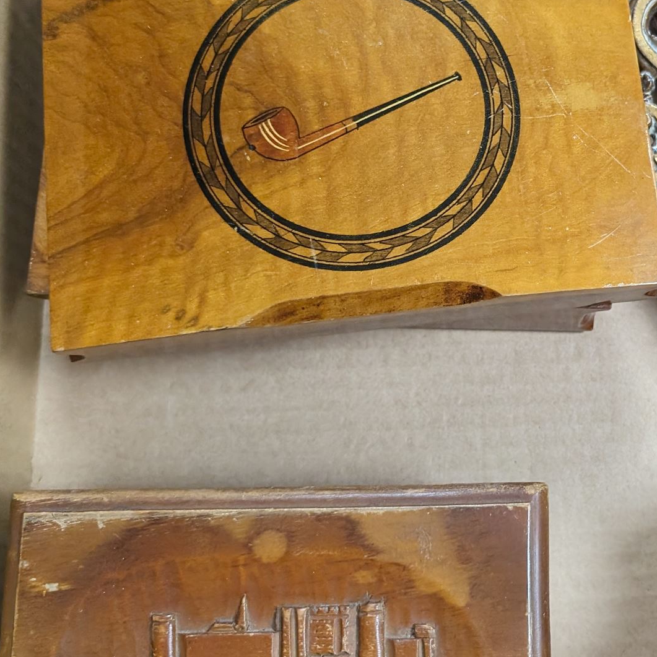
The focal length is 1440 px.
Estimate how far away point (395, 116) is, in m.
0.43
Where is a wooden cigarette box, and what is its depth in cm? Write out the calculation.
Pixel: (345, 131)
Opposite edges: (47, 144), (642, 117)
Span in pixels = √((642 - 47)² + (144 - 117)²) = 596 px
Actual span ≈ 17.6 cm
Depth = focal length · actual span / span in pixels = 1440 · 17.6 / 596 = 42.5 cm
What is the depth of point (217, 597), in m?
0.39
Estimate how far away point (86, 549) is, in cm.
39.2
